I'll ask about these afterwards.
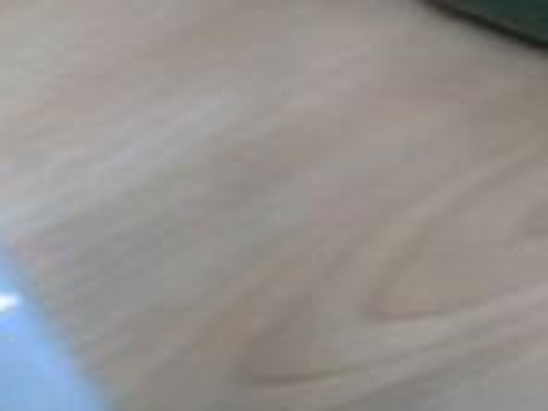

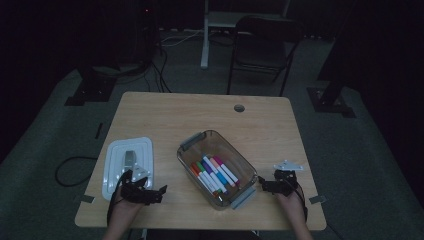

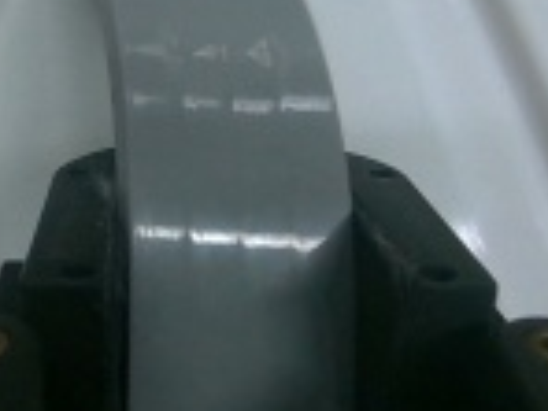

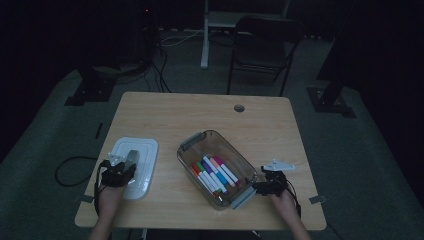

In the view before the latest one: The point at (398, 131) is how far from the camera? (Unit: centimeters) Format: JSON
{"estimate_cm": 14.8}
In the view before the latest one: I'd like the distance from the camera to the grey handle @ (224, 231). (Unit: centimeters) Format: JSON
{"estimate_cm": 8.3}
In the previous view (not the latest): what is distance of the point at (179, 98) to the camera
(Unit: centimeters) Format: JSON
{"estimate_cm": 8.9}
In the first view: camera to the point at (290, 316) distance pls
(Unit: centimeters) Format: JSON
{"estimate_cm": 16.1}
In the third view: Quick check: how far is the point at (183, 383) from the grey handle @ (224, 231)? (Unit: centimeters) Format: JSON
{"estimate_cm": 1.6}
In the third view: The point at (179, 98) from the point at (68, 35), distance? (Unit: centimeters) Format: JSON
{"estimate_cm": 6.5}
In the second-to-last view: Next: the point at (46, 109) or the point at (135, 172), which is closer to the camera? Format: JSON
{"estimate": "point at (135, 172)"}
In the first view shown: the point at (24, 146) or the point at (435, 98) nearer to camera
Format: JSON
{"estimate": "point at (24, 146)"}
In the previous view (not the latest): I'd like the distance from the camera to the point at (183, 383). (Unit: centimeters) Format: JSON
{"estimate_cm": 8.0}
